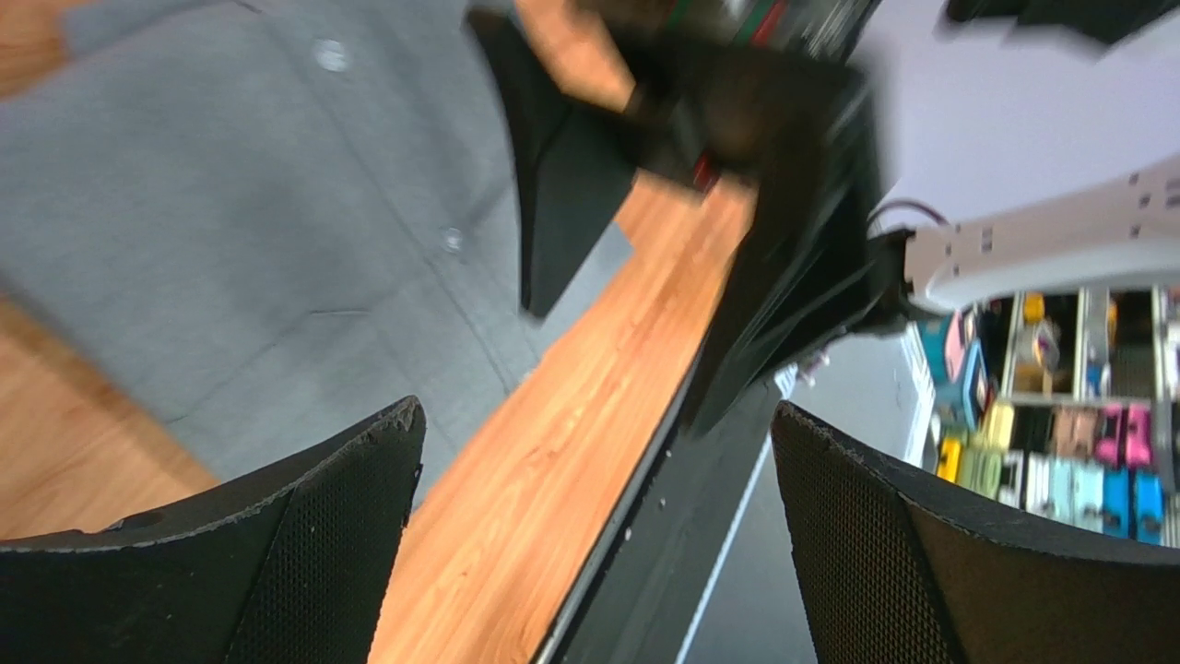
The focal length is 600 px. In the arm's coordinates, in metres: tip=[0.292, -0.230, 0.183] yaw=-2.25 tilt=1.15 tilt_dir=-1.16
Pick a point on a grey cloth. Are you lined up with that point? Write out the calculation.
Grey cloth: pixel (240, 183)
Where the gripper would land, going straight down: (323, 394)
Error right in the picture: about -0.037 m
Error up in the picture: about 0.087 m
Picture right, in the arm's axes = (cos(yaw), sin(yaw)) = (cos(-2.25), sin(-2.25)) = (-0.628, -0.778)
Picture up, in the arm's axes = (-sin(yaw), cos(yaw)) = (0.778, -0.628)
Move = error right * picture right + error up * picture up = -0.037 * (-0.628, -0.778) + 0.087 * (0.778, -0.628) = (0.091, -0.026) m
Target = tip + move = (0.292, -0.230) + (0.091, -0.026) = (0.383, -0.256) m
Distance to move = sqrt(0.091^2 + (-0.026)^2) = 0.095 m
Lined up (within 0.02 m)? 0.095 >= 0.02, so no
